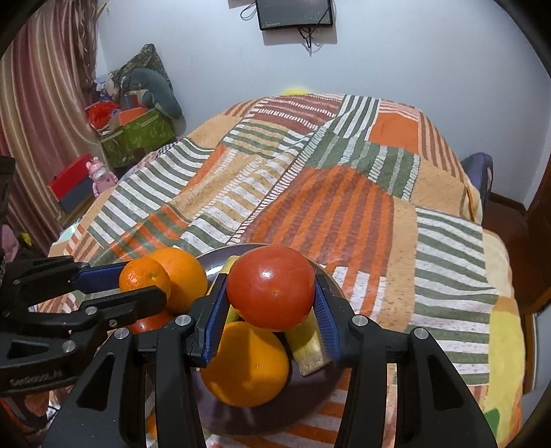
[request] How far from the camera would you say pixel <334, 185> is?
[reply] 30 cm
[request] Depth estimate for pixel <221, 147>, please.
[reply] 41 cm
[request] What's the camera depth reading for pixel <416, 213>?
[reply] 24 cm
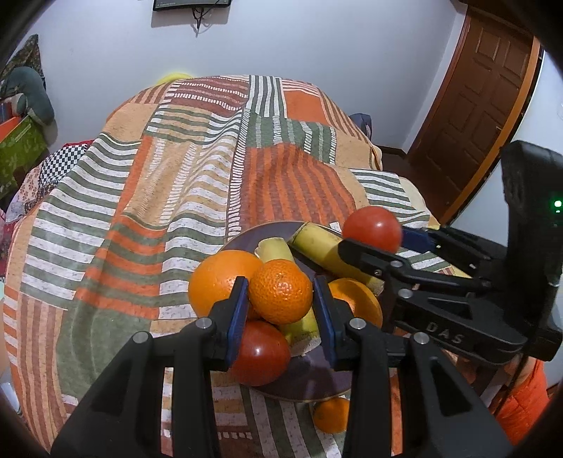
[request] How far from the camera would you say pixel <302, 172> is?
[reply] 35 cm
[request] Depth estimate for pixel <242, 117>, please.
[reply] 38 cm
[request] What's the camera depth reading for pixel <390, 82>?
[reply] 128 cm
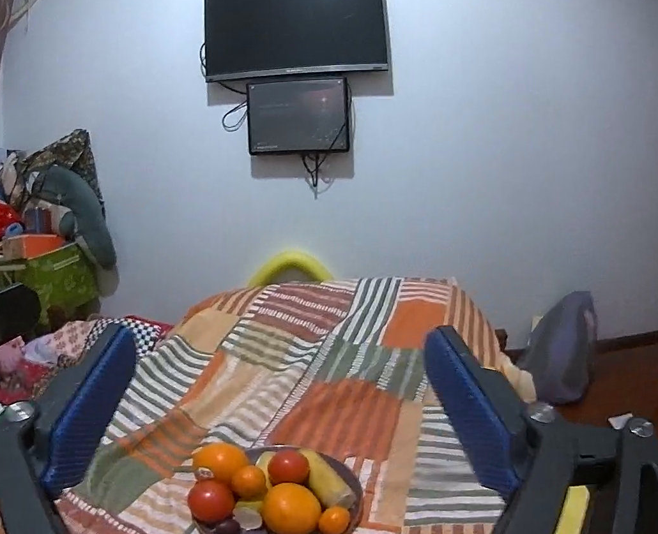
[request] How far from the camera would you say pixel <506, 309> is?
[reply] 162 cm
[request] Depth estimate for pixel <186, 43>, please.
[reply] 140 cm
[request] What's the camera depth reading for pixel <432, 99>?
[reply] 140 cm
